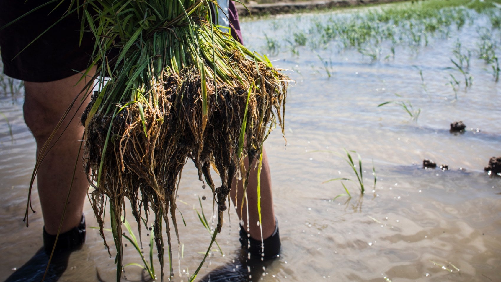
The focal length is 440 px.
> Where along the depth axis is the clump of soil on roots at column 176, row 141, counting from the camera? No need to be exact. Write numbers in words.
Seventy-six centimetres.
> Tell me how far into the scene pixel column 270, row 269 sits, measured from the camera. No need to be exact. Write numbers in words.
One hundred eight centimetres.
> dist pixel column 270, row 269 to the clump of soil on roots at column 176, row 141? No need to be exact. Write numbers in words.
Forty-eight centimetres.
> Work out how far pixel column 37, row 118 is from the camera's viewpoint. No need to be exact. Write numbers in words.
One hundred four centimetres.
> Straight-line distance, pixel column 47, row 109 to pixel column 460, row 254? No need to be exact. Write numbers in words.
One hundred nine centimetres.
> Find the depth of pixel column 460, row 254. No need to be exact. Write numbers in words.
One hundred twelve centimetres.
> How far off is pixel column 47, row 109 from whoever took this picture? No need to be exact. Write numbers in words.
One hundred four centimetres.
